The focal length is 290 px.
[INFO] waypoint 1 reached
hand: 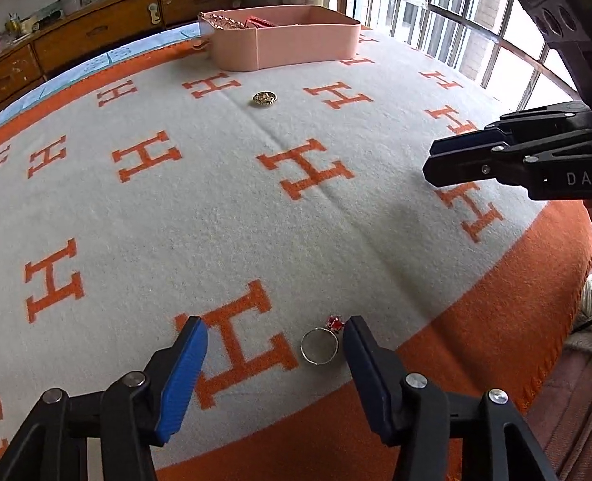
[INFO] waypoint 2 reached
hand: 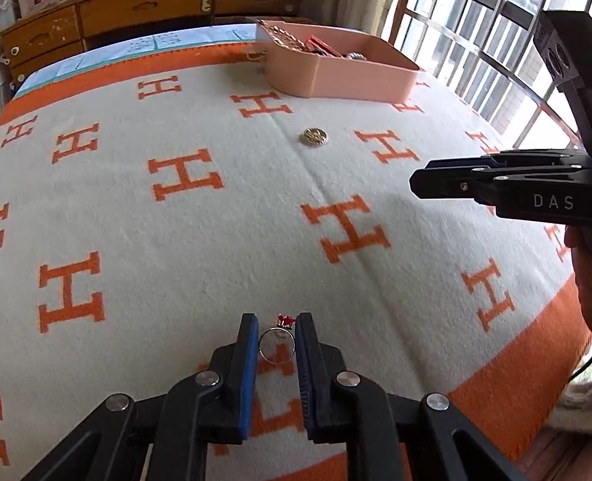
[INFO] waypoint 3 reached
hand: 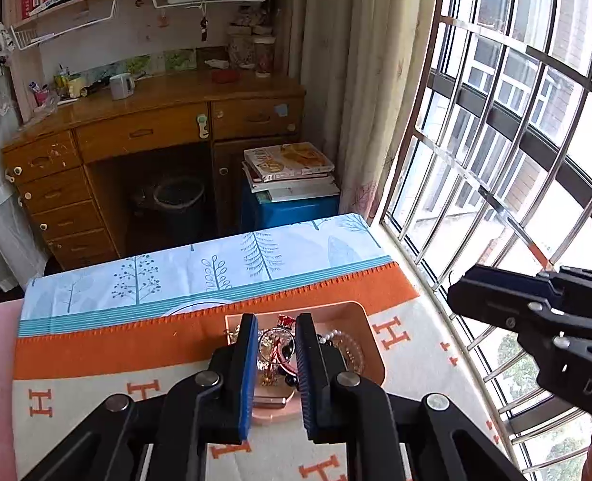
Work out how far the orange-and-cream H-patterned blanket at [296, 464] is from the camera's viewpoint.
Approx. 10.3 inches.
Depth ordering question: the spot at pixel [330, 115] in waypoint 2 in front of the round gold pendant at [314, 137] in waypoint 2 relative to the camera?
No.
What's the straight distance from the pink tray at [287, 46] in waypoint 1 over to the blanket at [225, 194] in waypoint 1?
Approx. 8.0 inches.
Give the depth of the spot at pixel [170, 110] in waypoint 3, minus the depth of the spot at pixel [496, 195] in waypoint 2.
28.5 inches.
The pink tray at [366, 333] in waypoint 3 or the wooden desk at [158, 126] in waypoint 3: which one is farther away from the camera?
The wooden desk.
